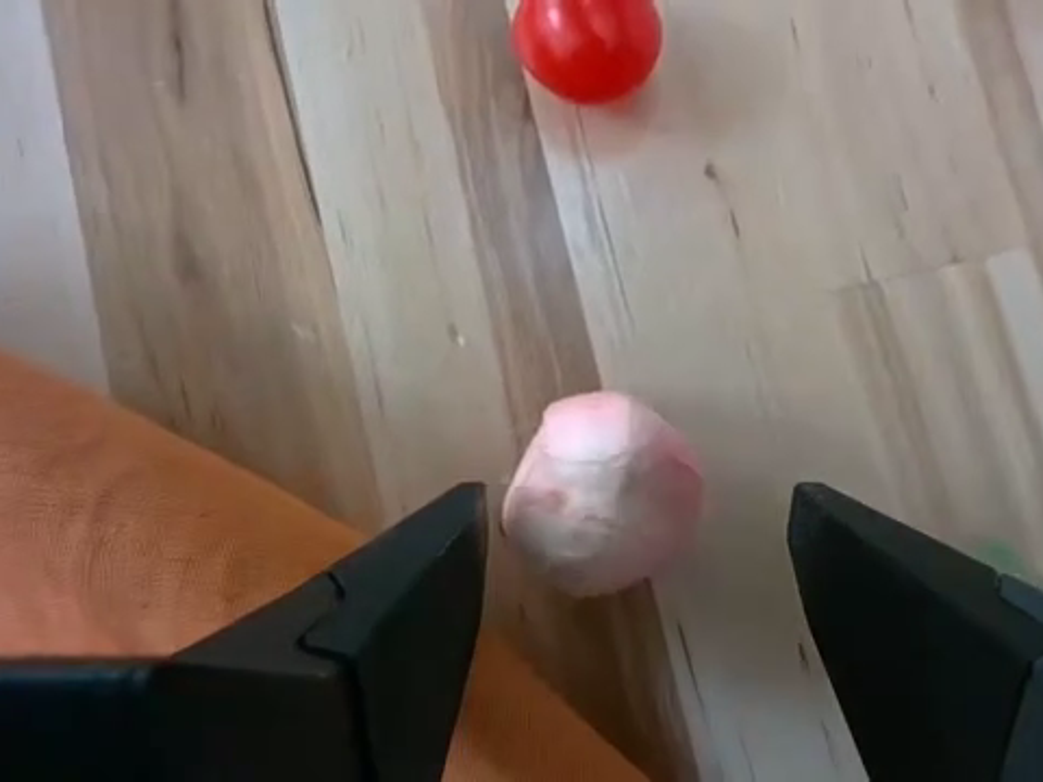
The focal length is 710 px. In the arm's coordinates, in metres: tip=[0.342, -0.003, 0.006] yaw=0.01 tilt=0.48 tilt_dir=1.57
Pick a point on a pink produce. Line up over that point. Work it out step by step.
Pink produce: pixel (605, 494)
Spot straight below the gripper: (654, 520)
Error right in the picture ≈ -0.008 m
Error up in the picture ≈ 0.004 m
Picture right, in the arm's axes = (cos(yaw), sin(yaw)) = (cos(0.01), sin(0.01)) = (1.000, 0.010)
Picture up, in the arm's axes = (-sin(yaw), cos(yaw)) = (-0.010, 1.000)
Move = error right × picture right + error up × picture up = -0.008 × (1.000, 0.010) + 0.004 × (-0.010, 1.000) = (-0.008, 0.004) m
New position = tip + move = (0.342, -0.003) + (-0.008, 0.004) = (0.334, 0.001) m
Length of the move = √((-0.008)² + 0.004²) = 0.009 m
Lined up before the move (within 0.02 m)? 0.009 < 0.02, so yes
